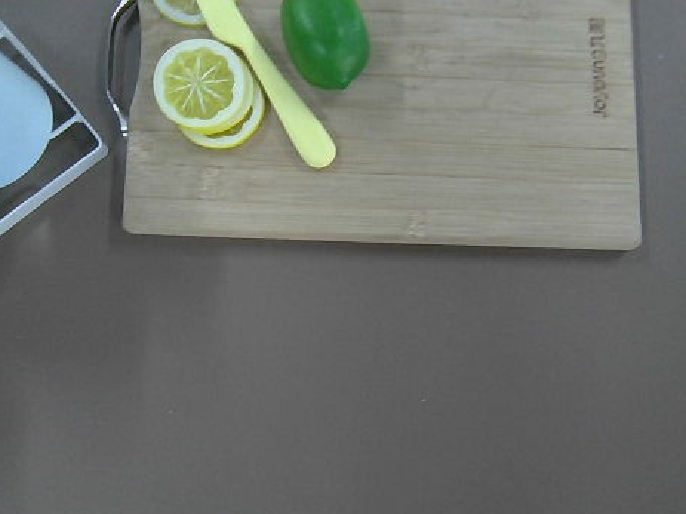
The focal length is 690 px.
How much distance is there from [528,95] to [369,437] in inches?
9.64

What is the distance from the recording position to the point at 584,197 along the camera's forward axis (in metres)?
0.448

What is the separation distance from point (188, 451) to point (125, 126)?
0.700ft

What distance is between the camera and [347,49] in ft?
1.387

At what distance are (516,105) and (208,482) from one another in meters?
0.311

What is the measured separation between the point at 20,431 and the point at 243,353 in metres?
0.147

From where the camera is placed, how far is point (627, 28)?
0.471 metres

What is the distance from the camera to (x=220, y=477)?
16.55 inches

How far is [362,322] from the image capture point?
44.2cm

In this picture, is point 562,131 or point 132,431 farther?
point 562,131

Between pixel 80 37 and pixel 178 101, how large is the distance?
0.321ft

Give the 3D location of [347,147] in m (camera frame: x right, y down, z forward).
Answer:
(0.003, -0.070, 0.450)

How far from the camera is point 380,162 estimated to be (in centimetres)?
44.9

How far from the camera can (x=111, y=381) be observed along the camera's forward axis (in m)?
0.430

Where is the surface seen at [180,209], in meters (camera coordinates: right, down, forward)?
(-0.104, -0.030, 0.440)

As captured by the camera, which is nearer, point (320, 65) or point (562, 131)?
point (320, 65)

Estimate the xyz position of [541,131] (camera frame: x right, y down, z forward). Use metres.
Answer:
(0.129, -0.082, 0.455)

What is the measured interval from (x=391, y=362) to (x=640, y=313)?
16.5 centimetres

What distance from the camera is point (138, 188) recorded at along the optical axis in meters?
0.441

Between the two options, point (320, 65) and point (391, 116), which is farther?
point (391, 116)

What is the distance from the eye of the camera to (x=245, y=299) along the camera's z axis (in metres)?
0.442
